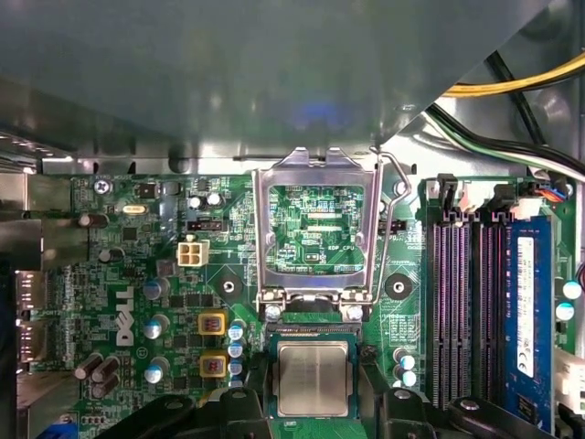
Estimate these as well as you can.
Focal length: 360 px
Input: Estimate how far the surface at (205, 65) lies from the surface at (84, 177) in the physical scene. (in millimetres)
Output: 118
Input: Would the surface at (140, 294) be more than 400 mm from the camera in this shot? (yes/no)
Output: No
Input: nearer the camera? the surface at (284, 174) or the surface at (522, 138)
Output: surface at (284, 174)
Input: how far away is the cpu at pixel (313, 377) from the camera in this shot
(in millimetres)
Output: 153
